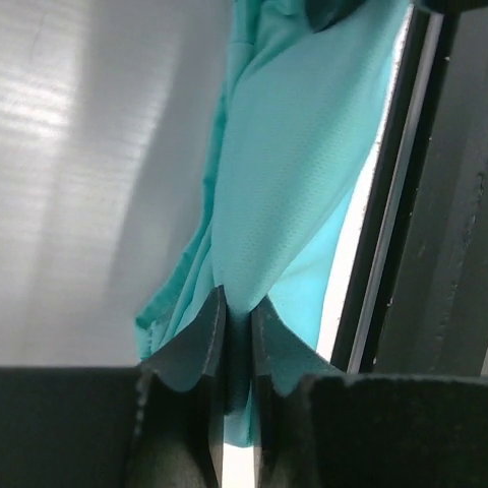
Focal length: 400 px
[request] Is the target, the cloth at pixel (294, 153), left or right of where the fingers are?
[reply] right
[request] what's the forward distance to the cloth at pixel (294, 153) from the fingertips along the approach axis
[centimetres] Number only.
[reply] 2
